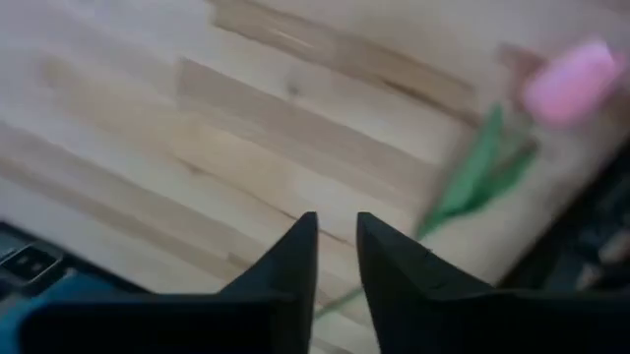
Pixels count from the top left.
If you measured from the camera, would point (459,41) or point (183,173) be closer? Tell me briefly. Should be point (459,41).
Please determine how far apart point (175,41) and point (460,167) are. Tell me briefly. About 23.0 centimeters.
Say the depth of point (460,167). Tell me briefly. Close to 22.5 centimeters.
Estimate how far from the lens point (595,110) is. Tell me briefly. 18.6 centimeters from the camera.
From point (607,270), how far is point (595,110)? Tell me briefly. 10.3 centimeters
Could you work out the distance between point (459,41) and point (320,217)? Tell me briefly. About 16.6 centimeters, straight-line.
